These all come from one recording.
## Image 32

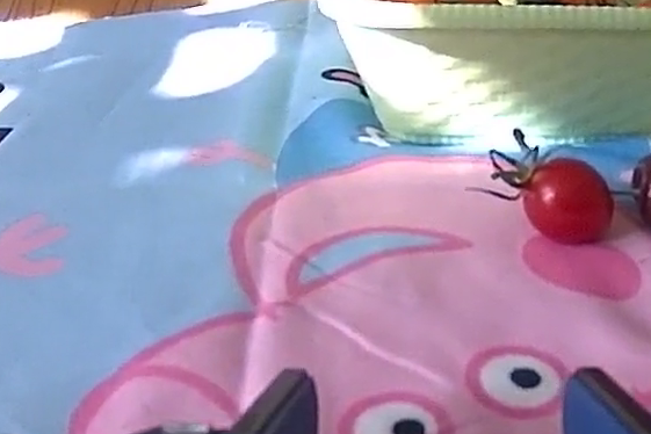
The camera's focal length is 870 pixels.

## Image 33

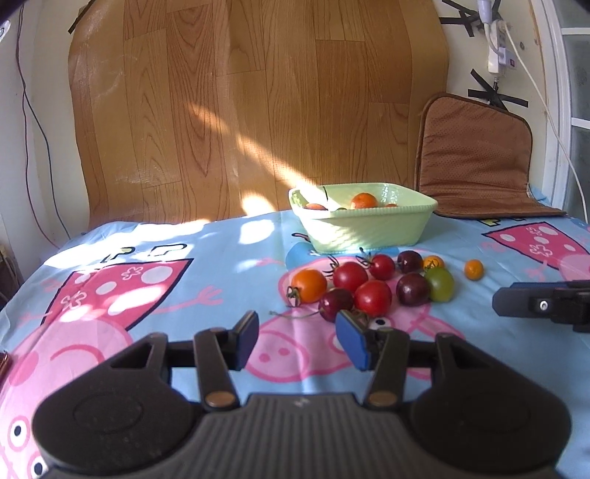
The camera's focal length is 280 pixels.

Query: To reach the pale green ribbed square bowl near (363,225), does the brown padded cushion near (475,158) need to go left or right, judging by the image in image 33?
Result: Left
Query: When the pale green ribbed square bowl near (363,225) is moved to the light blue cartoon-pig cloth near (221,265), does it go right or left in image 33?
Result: Left
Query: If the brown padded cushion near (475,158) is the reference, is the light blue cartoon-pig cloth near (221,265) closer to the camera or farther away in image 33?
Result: Closer
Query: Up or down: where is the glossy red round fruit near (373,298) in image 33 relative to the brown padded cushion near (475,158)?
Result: Down
